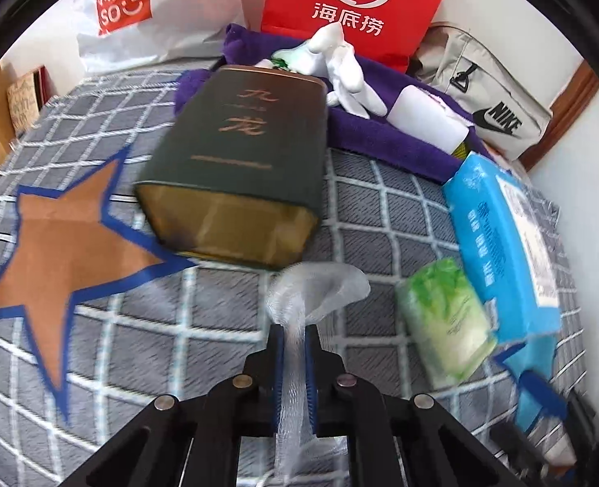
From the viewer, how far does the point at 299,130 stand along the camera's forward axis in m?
0.110

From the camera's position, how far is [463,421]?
4.54 inches

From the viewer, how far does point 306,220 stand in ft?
0.316

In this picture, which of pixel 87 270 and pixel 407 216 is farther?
pixel 407 216

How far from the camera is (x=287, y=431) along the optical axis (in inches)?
3.70

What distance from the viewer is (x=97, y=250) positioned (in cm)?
11.8

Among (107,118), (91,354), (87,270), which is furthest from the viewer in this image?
(107,118)

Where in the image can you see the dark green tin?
(247,164)

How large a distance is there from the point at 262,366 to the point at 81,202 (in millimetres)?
168

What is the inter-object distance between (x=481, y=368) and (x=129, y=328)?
238 millimetres

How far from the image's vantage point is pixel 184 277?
126 millimetres

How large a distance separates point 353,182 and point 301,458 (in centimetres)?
18.5

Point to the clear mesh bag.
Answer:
[316, 291]

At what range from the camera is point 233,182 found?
87mm

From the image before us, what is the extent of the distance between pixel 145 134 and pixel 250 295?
0.164 meters

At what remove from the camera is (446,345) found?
0.117 m

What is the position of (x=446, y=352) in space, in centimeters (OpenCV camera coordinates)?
(8.4, 5.9, 11.5)

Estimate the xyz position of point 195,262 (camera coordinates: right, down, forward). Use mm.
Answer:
(-58, 10, 132)

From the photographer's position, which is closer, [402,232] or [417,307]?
[417,307]
